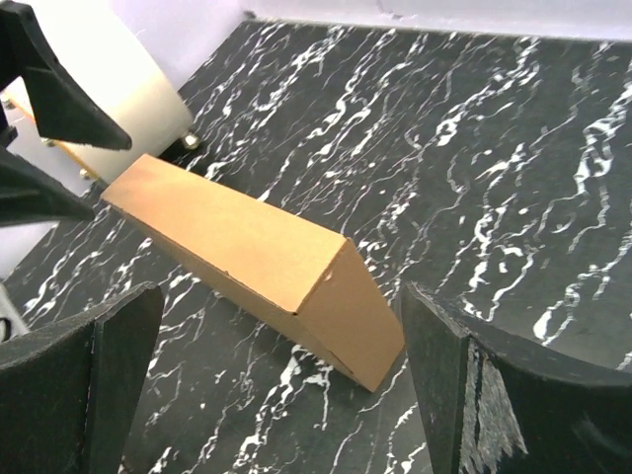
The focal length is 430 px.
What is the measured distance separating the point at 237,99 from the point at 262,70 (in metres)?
0.074

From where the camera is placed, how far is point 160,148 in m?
0.675

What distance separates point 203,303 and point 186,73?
553 millimetres

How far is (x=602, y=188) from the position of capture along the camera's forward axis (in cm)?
42.3

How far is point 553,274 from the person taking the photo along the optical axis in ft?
1.298

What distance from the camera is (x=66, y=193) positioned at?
0.273 metres

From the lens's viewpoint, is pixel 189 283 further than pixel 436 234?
Yes

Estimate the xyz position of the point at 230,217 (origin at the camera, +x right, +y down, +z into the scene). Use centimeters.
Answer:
(-6.4, -1.4, 31.9)

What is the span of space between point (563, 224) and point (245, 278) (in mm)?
318

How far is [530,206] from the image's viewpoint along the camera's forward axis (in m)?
0.440

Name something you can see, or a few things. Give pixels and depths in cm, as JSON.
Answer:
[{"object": "box", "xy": [257, 252], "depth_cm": 29.0}]

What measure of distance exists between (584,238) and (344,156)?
11.62 inches

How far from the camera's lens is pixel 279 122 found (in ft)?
2.201

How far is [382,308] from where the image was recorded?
34.5cm

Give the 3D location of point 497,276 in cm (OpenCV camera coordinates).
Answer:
(17.2, 3.8, 41.3)

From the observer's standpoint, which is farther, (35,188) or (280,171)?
(280,171)

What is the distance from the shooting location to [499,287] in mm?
407

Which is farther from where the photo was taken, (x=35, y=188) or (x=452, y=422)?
(x=35, y=188)
